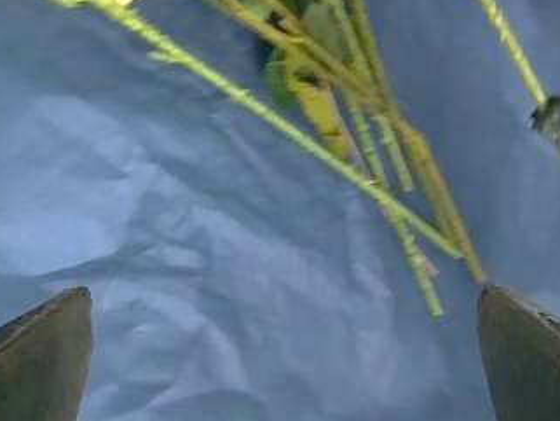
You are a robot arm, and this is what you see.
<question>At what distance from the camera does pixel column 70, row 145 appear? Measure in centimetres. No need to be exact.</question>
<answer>29 centimeters</answer>
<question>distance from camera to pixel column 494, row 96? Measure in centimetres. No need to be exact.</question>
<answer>48 centimeters</answer>
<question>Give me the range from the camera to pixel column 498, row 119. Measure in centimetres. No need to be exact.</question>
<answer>48 centimeters</answer>
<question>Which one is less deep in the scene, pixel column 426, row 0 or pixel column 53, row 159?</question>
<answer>Pixel column 53, row 159</answer>
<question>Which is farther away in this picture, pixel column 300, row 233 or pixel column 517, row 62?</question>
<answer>Pixel column 517, row 62</answer>
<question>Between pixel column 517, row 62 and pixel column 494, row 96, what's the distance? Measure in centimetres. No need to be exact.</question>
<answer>4 centimeters</answer>
